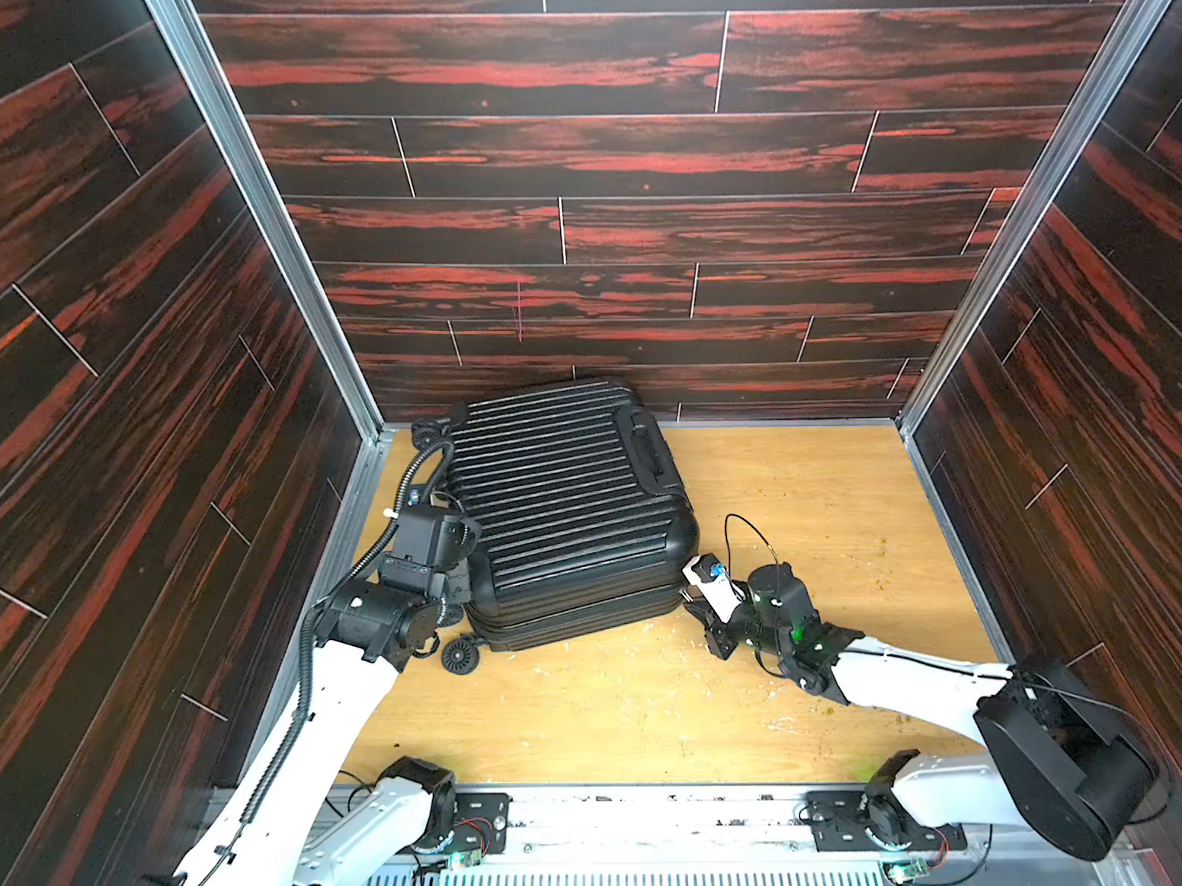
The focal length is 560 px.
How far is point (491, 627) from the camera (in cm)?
82.3
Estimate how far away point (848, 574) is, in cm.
99.6
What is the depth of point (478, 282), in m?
0.981
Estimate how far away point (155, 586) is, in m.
0.693
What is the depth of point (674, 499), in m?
0.857
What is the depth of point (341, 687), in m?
0.449
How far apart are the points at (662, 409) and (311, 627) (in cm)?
87.6
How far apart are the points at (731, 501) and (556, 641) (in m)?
0.429
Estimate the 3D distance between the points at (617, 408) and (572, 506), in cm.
22.4
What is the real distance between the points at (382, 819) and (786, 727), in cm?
56.2
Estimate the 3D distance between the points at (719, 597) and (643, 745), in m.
0.253
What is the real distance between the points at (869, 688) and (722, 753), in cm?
30.4
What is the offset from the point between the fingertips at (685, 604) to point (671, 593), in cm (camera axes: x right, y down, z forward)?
-2.4, -2.0, -1.4
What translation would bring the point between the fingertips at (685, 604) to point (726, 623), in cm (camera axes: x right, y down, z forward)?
4.4, 0.4, -10.0
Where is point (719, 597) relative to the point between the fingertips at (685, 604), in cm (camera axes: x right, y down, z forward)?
3.2, -3.3, -10.8
